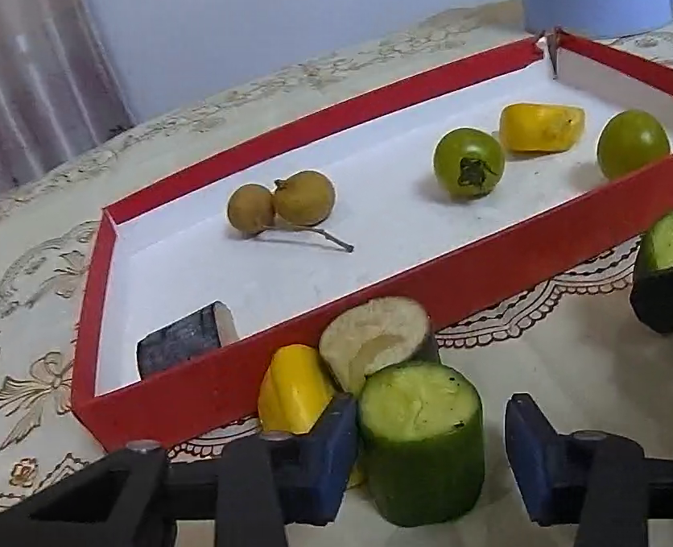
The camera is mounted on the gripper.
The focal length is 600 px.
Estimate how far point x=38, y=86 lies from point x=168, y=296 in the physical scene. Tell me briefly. The Euclidean distance from point x=168, y=296 to point x=38, y=86 measures 106.3 cm.
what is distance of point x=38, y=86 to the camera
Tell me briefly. In this image, the depth of point x=38, y=86 is roughly 112.0 cm.
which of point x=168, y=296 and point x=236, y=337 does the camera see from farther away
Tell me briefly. Comparing point x=236, y=337 and point x=168, y=296, the more distant object is point x=168, y=296.
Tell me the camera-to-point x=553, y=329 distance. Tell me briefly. The range from the camera to point x=553, y=329 is 20.5 cm.
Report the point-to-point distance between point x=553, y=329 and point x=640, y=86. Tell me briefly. The distance separating point x=553, y=329 and point x=640, y=86 is roughly 18.6 cm.
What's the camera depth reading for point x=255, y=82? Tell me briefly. The camera is separated from point x=255, y=82 by 62.4 cm.
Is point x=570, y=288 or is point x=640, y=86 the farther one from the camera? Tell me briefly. In this photo, of point x=570, y=288 and point x=640, y=86, the more distant one is point x=640, y=86.
